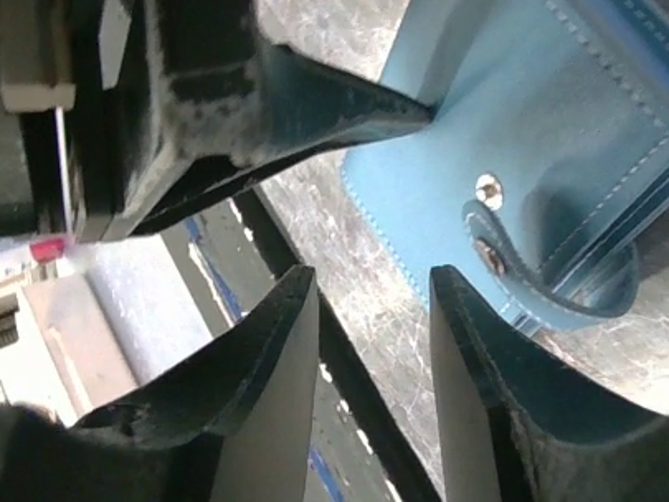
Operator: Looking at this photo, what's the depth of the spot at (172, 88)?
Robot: 0.071 m from the camera.
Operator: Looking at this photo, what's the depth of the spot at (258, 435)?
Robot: 0.076 m from the camera.
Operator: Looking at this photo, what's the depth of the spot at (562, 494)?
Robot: 0.048 m from the camera.
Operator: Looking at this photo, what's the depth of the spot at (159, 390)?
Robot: 0.086 m from the camera.
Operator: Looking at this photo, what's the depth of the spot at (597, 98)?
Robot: 0.130 m from the camera.
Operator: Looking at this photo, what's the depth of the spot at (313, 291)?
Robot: 0.131 m from the camera.
